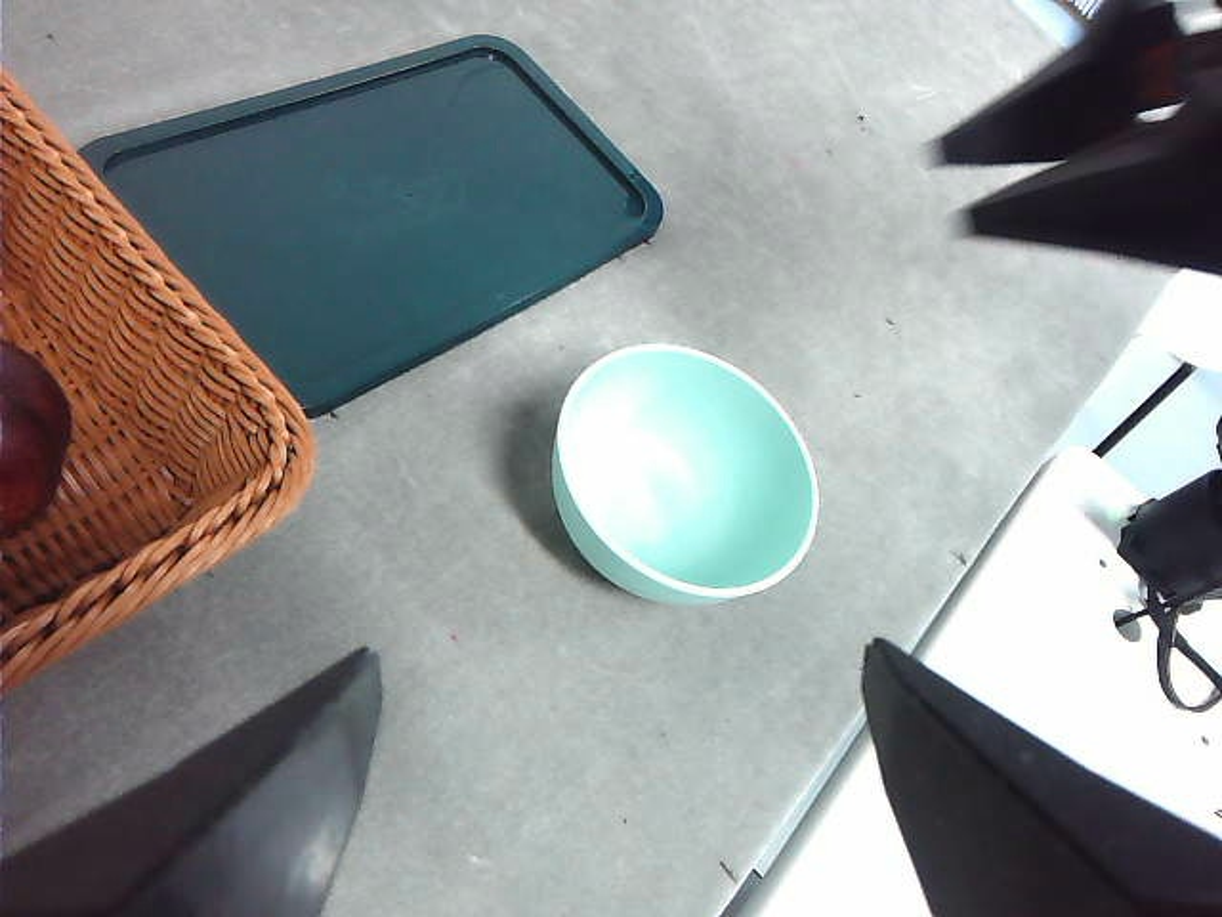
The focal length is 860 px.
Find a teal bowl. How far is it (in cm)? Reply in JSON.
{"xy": [688, 472], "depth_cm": 43.4}
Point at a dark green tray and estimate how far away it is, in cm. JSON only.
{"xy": [361, 191], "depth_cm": 43.7}
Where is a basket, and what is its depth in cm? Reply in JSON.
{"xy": [134, 421], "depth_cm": 32.9}
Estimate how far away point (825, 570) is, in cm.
43.7
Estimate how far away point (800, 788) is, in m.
0.373
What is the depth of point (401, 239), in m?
0.431
